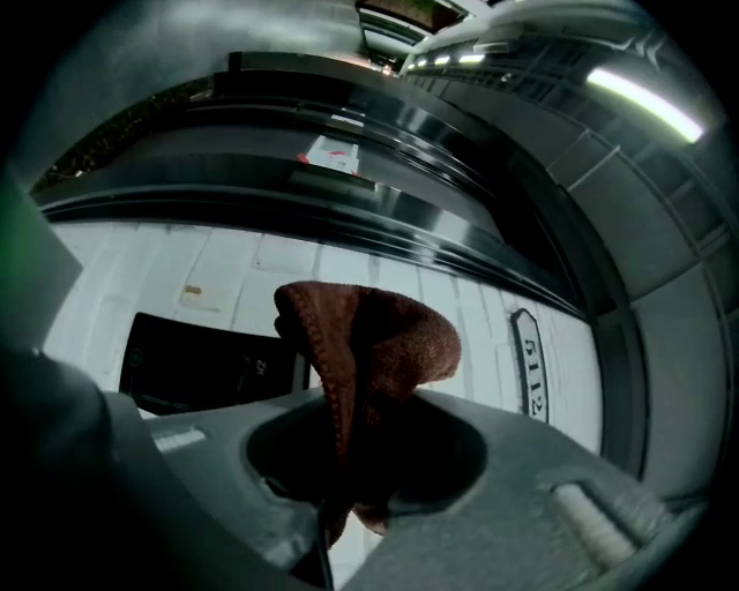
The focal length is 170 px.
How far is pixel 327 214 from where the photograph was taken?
0.567ft

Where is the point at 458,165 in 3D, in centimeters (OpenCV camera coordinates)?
(65.6, -96.3, 104.2)

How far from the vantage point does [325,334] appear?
0.085 meters

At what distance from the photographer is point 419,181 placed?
80.7cm

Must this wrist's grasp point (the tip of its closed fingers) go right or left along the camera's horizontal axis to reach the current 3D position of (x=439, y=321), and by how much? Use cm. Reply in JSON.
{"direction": "right", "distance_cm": 4.5}

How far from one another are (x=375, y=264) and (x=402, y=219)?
2.47 inches

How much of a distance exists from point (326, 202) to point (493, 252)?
27.6 cm

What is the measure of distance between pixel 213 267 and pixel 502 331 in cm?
40.5

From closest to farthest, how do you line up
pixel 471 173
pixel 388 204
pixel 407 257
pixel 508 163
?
pixel 388 204 → pixel 407 257 → pixel 471 173 → pixel 508 163

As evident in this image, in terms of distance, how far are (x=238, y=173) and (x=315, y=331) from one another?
20.5 cm

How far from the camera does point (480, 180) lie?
1.077 metres

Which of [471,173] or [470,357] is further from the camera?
[471,173]

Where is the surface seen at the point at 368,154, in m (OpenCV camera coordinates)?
(-0.009, -0.726, 0.756)

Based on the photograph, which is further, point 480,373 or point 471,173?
point 471,173

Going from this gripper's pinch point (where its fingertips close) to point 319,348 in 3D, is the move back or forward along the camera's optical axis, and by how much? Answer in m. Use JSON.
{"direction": "back", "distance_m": 0.031}

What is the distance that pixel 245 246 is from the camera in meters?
0.159

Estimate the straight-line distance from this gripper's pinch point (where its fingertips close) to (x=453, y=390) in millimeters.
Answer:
136

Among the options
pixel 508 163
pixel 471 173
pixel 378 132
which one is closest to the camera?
pixel 378 132

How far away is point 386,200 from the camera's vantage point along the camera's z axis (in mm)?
201

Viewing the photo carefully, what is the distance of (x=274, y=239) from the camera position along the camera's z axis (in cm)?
17.3

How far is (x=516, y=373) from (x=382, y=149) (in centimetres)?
112.9

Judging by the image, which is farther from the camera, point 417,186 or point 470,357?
point 417,186

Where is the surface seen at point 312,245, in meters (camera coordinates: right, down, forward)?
(-0.065, -0.056, 0.187)

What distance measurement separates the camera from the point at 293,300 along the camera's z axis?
0.082m

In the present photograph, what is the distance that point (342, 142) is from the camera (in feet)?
2.401

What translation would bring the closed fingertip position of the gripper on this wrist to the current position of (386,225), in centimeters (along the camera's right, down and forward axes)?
(2.5, -13.3, 8.5)

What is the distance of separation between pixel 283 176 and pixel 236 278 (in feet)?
0.407
